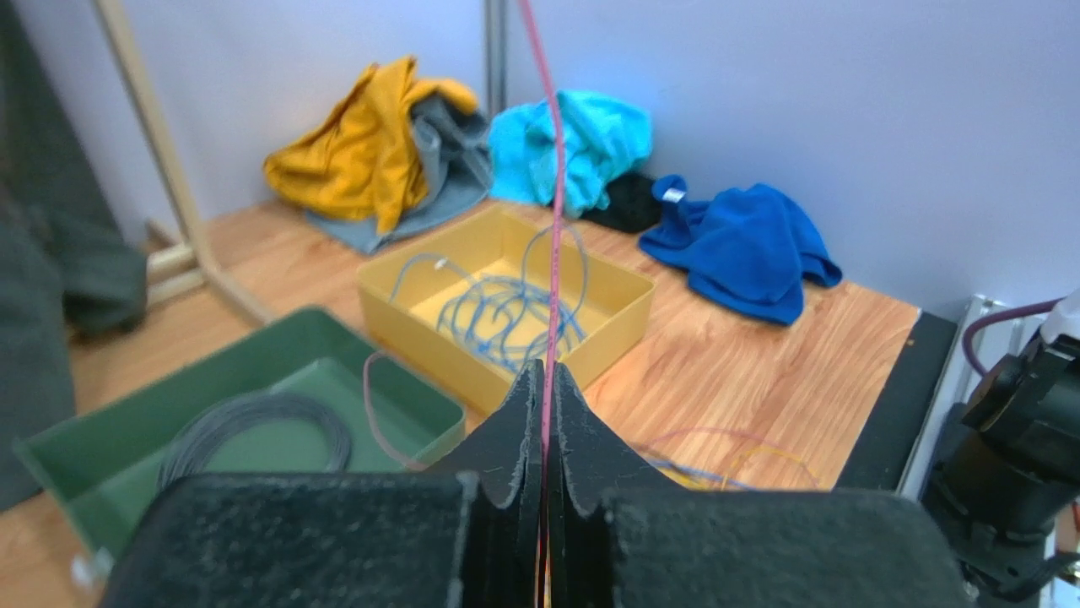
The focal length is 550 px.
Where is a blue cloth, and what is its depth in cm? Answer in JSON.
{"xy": [740, 239], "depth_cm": 58.1}
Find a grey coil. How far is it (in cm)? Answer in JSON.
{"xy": [249, 410], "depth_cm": 41.1}
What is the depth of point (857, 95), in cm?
58.3
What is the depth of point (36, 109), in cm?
44.9
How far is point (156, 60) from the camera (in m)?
0.554
